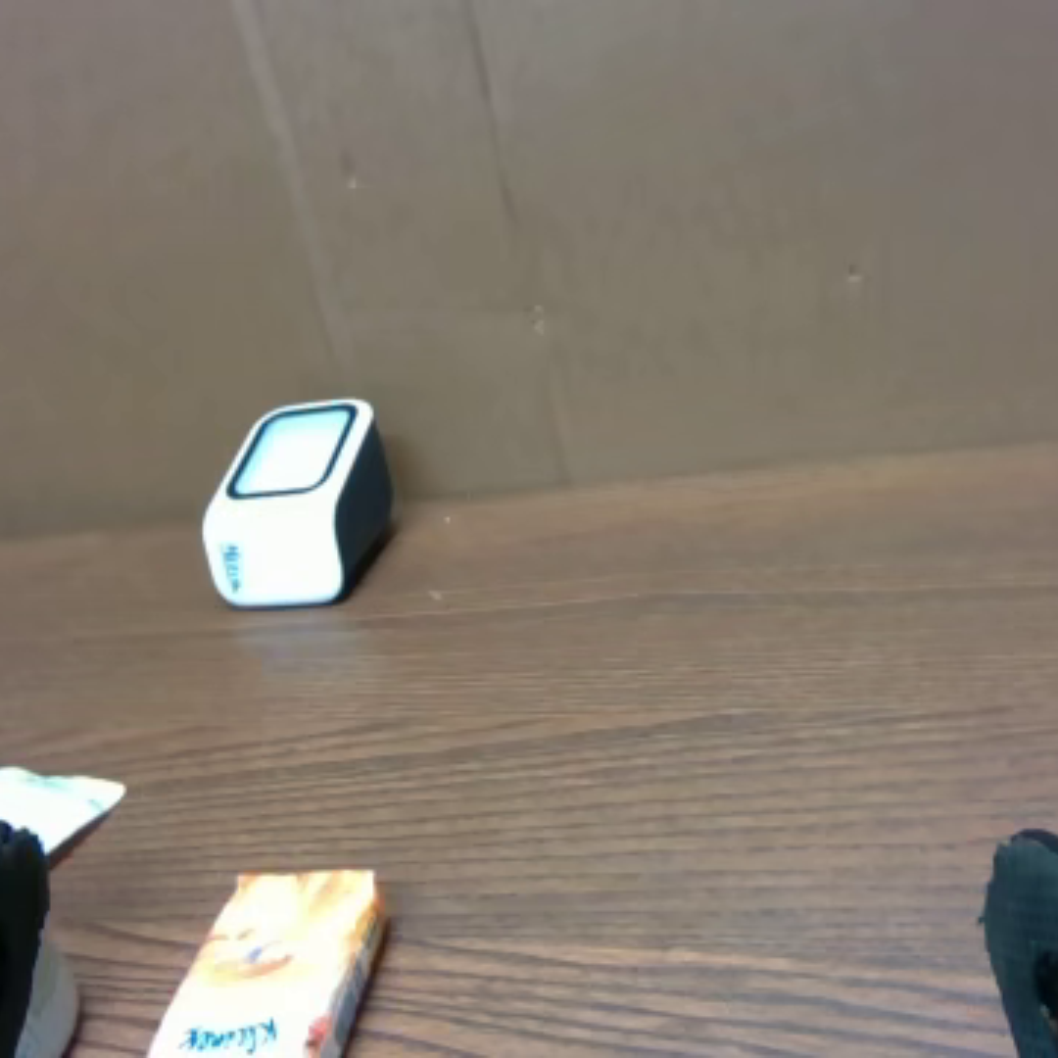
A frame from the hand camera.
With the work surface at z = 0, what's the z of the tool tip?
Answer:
0.187 metres.
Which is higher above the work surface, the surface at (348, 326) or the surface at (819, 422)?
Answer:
The surface at (348, 326).
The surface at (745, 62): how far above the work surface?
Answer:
0.244 metres.
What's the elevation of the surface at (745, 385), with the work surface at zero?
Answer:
0.056 metres.
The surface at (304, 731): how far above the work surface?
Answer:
0.000 metres.
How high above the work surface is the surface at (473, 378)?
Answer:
0.084 metres.
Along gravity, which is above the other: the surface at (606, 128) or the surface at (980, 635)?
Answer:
The surface at (606, 128).
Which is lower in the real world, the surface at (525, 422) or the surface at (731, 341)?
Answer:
The surface at (525, 422).
